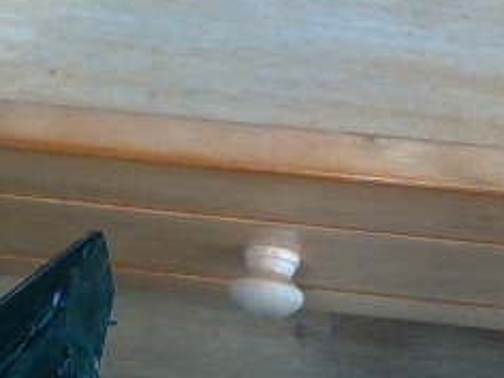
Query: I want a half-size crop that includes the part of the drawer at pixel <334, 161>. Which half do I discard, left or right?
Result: left
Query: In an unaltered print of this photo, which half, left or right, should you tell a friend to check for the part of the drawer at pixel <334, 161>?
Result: right
